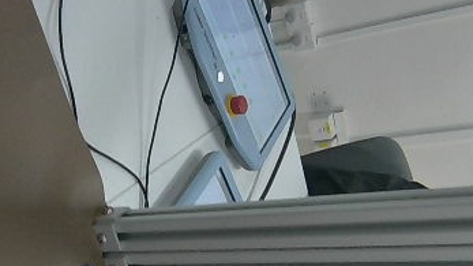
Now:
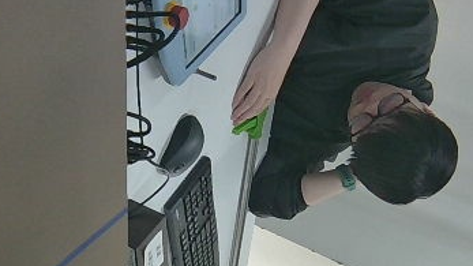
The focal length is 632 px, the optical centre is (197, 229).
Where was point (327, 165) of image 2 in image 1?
out of view
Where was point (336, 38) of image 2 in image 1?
out of view
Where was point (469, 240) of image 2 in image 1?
out of view
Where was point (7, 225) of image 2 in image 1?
out of view
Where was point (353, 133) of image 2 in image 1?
out of view
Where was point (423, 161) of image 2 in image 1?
out of view
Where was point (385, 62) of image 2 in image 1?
out of view
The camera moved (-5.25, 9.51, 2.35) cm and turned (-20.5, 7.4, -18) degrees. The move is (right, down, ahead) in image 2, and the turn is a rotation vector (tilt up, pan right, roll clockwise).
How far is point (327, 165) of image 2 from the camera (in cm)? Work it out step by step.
Match in image 1: out of view, so can't triangulate
Estimated depth ≈ 150.7 cm
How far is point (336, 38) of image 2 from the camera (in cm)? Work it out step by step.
Match in image 1: out of view, so can't triangulate
Estimated depth ≈ 129.5 cm
